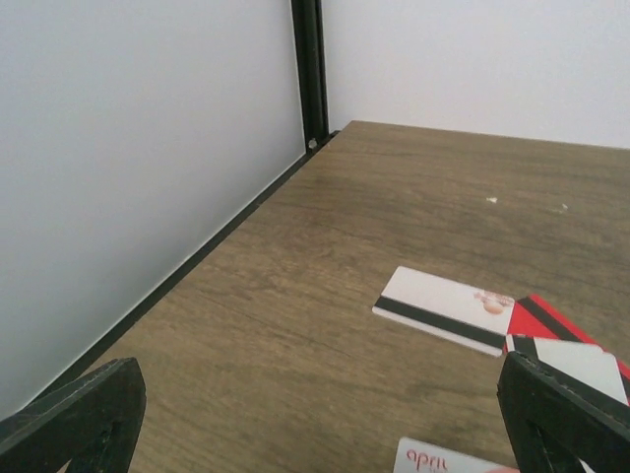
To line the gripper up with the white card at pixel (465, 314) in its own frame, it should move 99 mm right and 85 mm down.
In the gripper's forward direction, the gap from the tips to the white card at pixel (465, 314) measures 145 mm.
